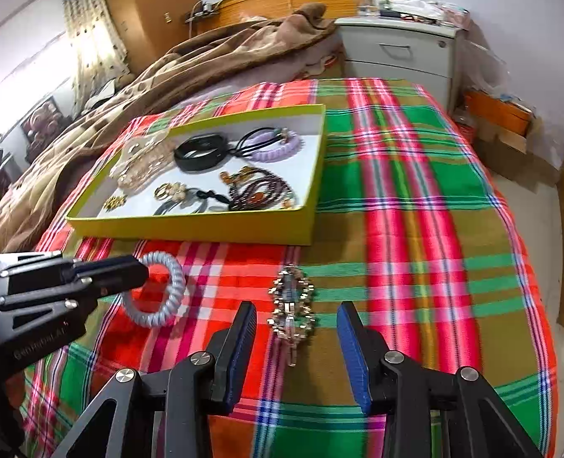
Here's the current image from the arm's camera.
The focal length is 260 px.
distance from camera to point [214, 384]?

It's roughly 6.7 cm from the lens.

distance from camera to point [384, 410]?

It's roughly 6.0 cm from the lens.

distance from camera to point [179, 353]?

It's roughly 13.6 cm from the lens.

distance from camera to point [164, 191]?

It's roughly 23.6 cm from the lens.

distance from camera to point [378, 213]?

It's roughly 17.2 cm from the lens.

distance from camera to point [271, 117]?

It's roughly 25.5 cm from the lens.

